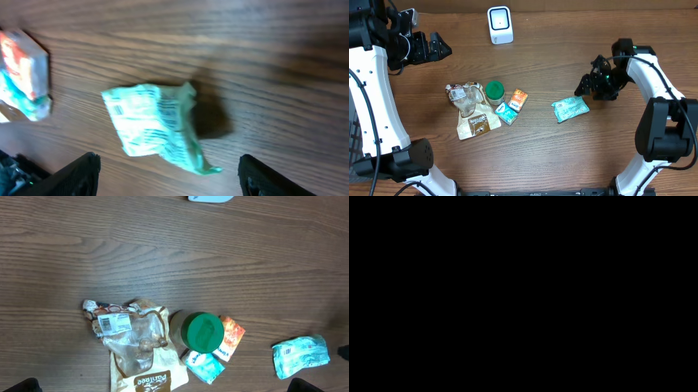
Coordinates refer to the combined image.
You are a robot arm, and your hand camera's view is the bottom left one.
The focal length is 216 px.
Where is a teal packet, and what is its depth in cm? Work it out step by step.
Pixel: (299, 355)
Opposite edges: (273, 363), (326, 345)
Apparent size = sqrt((326 - 273)**2 + (363 - 345)**2) = 56 px
Physical size ~ 12.9 cm
Distance from the camera = focal length * physical size / apparent size = 216 * 12.9 / 56 = 49.8 cm
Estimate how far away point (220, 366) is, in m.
0.41
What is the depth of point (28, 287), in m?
0.35
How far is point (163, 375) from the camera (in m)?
0.39
